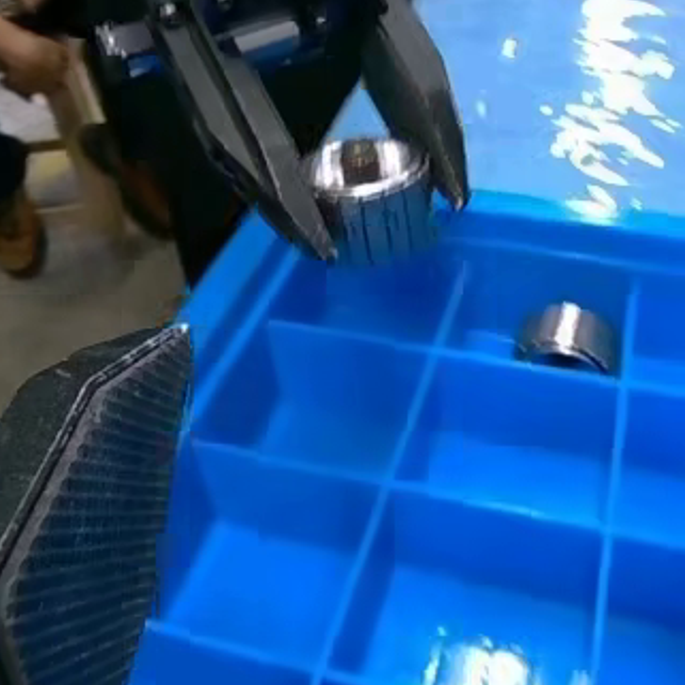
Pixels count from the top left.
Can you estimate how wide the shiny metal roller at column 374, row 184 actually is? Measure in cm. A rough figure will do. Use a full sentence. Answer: The width across the shiny metal roller at column 374, row 184 works out to 3 centimetres.
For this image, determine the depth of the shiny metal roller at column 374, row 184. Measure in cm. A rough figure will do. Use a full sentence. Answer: Relative to the camera, the shiny metal roller at column 374, row 184 sits at a depth of 20 centimetres.
